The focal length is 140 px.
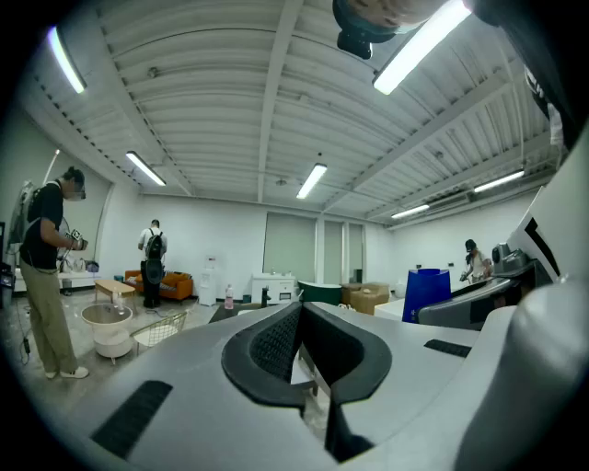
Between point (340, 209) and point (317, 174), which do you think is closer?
point (317, 174)

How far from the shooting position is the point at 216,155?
2047 mm

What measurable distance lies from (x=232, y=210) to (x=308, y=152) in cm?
258.5

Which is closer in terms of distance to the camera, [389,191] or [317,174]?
[317,174]

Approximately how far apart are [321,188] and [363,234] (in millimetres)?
2564

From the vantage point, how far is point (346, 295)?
3289 mm

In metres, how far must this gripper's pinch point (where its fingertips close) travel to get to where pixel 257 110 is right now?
2.02

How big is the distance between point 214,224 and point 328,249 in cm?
334.5

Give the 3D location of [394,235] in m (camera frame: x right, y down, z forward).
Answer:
(3.873, -0.023, 4.857)

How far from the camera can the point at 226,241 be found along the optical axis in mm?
3404

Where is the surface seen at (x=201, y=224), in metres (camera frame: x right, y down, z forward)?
(-2.558, -0.311, 3.271)

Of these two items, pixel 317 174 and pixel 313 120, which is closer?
pixel 313 120

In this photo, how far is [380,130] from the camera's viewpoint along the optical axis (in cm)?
141.0

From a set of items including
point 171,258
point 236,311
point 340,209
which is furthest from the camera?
point 340,209

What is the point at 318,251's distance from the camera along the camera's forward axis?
4.07 meters

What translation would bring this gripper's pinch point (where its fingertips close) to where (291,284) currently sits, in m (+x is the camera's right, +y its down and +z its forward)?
(-0.141, 1.121, 3.084)

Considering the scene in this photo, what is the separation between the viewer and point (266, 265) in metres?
3.62

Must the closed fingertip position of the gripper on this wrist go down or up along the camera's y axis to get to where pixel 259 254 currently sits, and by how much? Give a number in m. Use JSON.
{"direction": "down", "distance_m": 0.447}

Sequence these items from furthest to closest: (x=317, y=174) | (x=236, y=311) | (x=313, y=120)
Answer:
1. (x=317, y=174)
2. (x=313, y=120)
3. (x=236, y=311)

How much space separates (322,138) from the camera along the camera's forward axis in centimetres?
170.9

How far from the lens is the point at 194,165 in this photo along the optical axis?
2211 mm

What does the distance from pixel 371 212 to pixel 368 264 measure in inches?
71.05

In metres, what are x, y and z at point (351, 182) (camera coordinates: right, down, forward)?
(1.172, -1.150, 2.780)

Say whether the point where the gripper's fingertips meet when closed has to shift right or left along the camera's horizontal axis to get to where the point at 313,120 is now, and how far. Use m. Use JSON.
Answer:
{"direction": "right", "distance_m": 0.196}

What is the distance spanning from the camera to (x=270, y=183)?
3029 mm

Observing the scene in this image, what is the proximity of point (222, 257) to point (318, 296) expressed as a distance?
8.602ft

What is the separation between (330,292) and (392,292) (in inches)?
120.96
